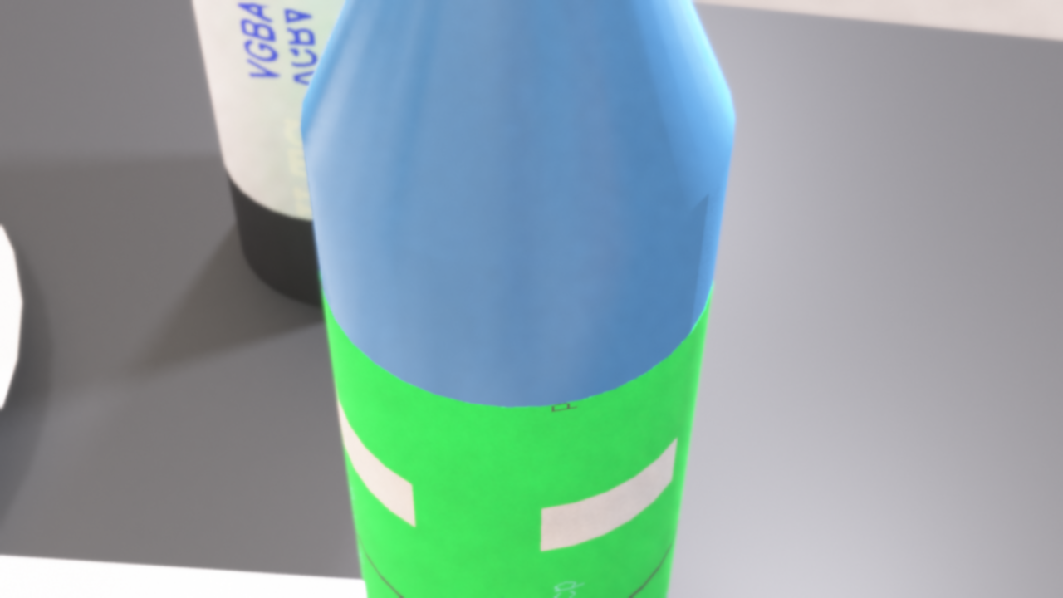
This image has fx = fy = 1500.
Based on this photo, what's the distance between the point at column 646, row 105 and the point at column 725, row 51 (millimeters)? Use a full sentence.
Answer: Taking depth into account, the point at column 646, row 105 and the point at column 725, row 51 are 348 millimetres apart.
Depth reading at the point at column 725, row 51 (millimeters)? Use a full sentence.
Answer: The distance between the lens and the point at column 725, row 51 is 571 millimetres.
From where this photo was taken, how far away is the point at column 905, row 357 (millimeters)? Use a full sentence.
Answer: Looking through the camera, the point at column 905, row 357 is about 470 millimetres away.
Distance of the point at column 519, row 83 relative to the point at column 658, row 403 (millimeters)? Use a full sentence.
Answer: The distance from the point at column 658, row 403 to the point at column 519, row 83 is 81 millimetres.
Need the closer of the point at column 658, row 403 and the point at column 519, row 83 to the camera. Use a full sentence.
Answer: Between the point at column 658, row 403 and the point at column 519, row 83, the lens is nearest to the point at column 519, row 83.
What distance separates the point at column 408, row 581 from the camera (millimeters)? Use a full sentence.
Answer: The camera sees the point at column 408, row 581 at a depth of 322 millimetres.
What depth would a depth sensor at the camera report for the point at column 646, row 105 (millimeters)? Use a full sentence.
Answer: The estimated depth of the point at column 646, row 105 from the camera is 234 millimetres.
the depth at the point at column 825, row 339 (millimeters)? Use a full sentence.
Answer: In this image, the depth of the point at column 825, row 339 is roughly 475 millimetres.
